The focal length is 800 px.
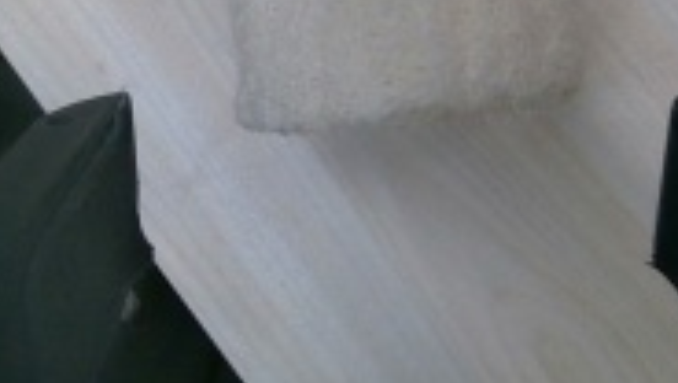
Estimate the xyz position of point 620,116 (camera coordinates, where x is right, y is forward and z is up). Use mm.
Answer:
(62, 176, 17)

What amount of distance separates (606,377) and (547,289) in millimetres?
24

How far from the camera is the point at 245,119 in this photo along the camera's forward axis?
15.0 cm

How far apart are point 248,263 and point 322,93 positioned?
0.312 feet

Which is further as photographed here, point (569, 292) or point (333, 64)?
point (569, 292)

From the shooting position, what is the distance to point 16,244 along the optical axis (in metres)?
0.068

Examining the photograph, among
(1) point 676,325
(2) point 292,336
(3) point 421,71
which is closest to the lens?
(3) point 421,71

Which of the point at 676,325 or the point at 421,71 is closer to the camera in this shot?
the point at 421,71

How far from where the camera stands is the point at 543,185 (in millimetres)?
185

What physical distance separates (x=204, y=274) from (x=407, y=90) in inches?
4.48

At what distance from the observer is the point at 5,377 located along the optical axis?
0.231 ft

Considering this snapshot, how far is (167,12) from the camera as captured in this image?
0.686 feet

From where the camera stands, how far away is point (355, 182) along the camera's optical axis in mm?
201

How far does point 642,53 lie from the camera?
0.563 ft

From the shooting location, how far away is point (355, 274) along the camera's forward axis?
206mm

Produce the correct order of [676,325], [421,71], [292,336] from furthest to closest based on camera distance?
[292,336], [676,325], [421,71]

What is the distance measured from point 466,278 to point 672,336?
47 millimetres

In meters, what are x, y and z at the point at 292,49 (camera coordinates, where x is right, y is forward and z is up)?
(-0.008, 0.132, 0.024)

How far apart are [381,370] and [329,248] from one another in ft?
0.109

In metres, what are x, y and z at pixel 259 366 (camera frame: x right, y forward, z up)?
(-0.021, 0.221, -0.046)

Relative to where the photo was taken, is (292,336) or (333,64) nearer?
(333,64)

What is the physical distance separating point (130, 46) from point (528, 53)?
0.402ft

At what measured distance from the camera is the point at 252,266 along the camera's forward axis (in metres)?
0.216
